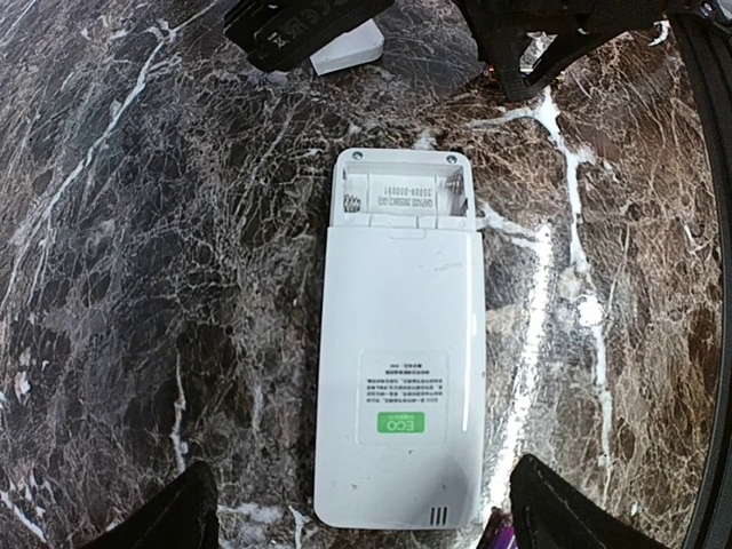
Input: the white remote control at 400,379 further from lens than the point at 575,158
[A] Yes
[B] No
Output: B
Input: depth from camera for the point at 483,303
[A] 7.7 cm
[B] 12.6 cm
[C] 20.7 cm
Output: B
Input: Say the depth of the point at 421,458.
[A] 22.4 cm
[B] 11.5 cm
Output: B
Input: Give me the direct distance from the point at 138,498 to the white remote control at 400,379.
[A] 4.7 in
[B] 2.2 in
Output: A
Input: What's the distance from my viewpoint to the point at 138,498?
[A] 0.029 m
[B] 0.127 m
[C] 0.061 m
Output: B
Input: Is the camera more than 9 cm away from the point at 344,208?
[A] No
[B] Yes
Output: B
